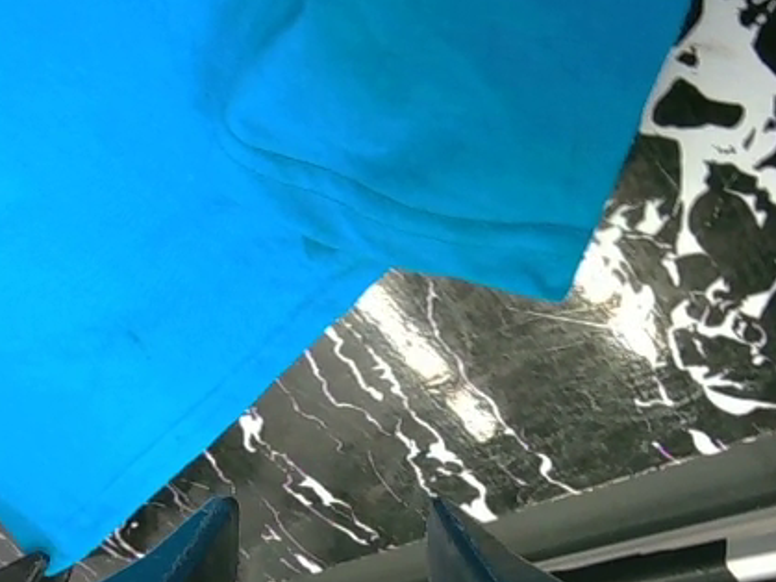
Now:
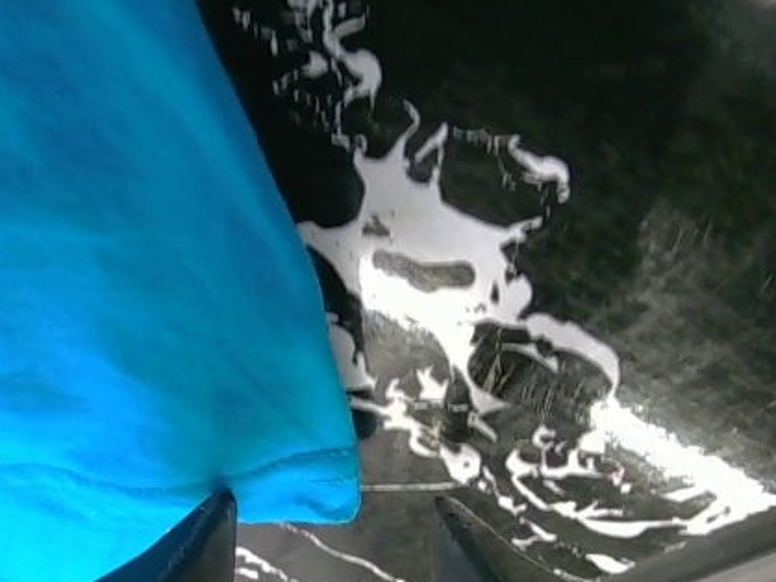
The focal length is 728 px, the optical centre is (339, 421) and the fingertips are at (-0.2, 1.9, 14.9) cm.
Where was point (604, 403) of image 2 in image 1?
out of view
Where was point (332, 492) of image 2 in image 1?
[556, 268]
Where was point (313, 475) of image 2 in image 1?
[548, 247]
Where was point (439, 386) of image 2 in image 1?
[658, 220]
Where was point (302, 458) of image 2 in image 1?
[548, 228]
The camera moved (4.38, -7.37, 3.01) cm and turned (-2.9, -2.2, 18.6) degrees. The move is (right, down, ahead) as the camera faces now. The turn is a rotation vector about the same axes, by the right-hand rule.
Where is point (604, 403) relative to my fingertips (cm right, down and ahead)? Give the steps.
Same point in image 1: out of view, so can't triangulate
Depth ≈ 13.2 cm
Right of the camera = (x − centre x) × depth / focal length = (604 − 339) × 13.2 / 728 = 4.8 cm
Down from the camera = (y − centre y) × depth / focal length = (403 − 421) × 13.2 / 728 = -0.3 cm
Offset = (right, down, depth) − fingertips = (4.8, -0.3, 13.2) − (-0.2, 1.9, 14.9) = (5.0, -2.2, -1.7) cm
If I closed now, would that point be between the fingertips? no
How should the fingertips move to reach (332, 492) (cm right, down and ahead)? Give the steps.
Same point in image 1: (556, 268)
Lens distortion: small
With the camera's turn undone = (556, 268) rotated by (2.9, 2.2, -18.6) degrees = (522, 160)
Parallax in y = 160 − 492 = -332 px
Pixels from centre = 160 − 421 = -261 px
Depth = (focal length × move down − pixels from centre × move ahead) / parallax = (728 × (-7.37) − (-261) × 3.01) / (-332) = (-5365.36 − (-785.61)) / (-332) = -4579.75 / (-332) = 13.8 cm
Right of the camera = (x − centre x) × depth / focal length = (332 − 339) × 13.8 / 728 = -0.1 cm
Down from the camera = (y − centre y) × depth / focal length = (492 − 421) × 13.8 / 728 = 1.3 cm
Offset = (right, down, depth) − fingertips = (-0.1, 1.3, 13.8) − (-0.2, 1.9, 14.9) = (0.1, -0.6, -1.1) cm
If I closed now, would that point be between the fingertips? maybe
